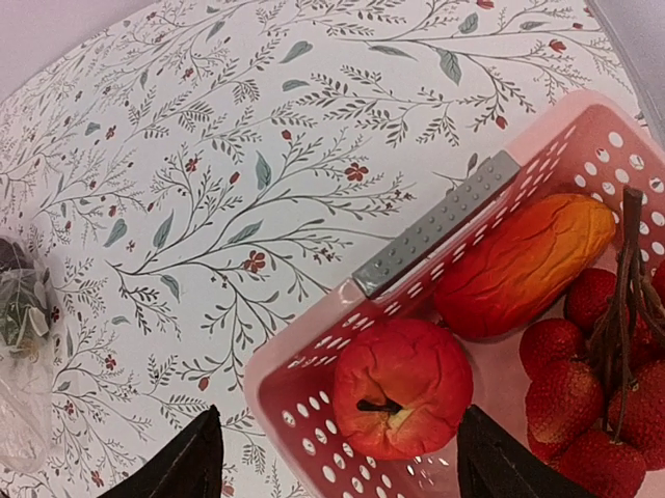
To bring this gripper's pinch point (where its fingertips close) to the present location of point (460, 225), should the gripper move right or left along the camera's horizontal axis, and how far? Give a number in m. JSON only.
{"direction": "right", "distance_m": 0.047}

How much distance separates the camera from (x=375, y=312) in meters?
0.150

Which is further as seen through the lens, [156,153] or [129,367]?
[156,153]

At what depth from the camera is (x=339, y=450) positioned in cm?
14.7

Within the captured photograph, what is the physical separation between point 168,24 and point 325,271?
0.370m

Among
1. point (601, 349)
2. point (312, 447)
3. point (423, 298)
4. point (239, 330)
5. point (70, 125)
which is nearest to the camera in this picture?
point (601, 349)

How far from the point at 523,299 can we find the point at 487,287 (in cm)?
1.9

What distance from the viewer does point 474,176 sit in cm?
12.7

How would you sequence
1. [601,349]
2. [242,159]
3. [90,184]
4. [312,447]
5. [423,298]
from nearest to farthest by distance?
1. [601,349]
2. [312,447]
3. [423,298]
4. [242,159]
5. [90,184]

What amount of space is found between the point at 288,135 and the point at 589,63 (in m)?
0.251

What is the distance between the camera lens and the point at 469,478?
0.261 feet

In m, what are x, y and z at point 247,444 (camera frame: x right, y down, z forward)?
(-0.058, 0.131, 0.206)

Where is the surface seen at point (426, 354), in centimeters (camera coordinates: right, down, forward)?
(3.7, 4.4, 13.6)

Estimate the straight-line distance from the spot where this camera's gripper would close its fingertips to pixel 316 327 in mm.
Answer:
43

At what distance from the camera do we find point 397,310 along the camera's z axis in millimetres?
174

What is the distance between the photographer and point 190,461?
0.231 feet

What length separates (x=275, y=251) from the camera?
232 millimetres

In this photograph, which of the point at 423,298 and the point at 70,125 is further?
the point at 70,125

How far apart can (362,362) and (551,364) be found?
8.5 cm

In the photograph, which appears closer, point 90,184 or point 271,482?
point 271,482

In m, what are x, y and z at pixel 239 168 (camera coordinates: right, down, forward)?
(-0.071, -0.059, 0.256)

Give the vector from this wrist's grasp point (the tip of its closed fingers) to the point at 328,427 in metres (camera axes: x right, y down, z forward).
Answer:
(-0.004, 0.035, 0.062)

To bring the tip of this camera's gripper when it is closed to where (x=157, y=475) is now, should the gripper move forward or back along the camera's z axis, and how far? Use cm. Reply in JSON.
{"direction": "back", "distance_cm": 3.6}

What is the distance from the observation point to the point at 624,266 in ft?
0.268

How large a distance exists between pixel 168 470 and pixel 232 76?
30.6 cm

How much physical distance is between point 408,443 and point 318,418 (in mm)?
46

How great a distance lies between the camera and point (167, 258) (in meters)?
0.254
